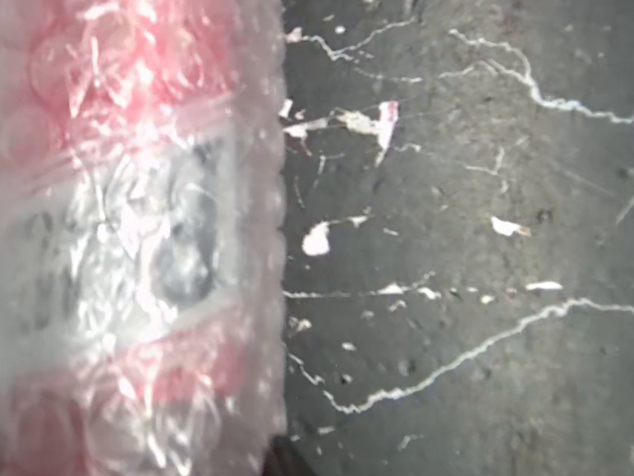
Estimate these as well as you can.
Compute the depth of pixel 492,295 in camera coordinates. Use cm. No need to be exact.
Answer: 15 centimeters
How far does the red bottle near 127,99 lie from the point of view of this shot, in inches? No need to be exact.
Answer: 3 inches
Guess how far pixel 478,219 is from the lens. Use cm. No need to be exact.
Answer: 15 centimeters
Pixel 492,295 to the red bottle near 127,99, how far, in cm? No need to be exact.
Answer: 10 centimeters
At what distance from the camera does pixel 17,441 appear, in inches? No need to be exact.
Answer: 3 inches
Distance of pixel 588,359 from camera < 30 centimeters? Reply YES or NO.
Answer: YES
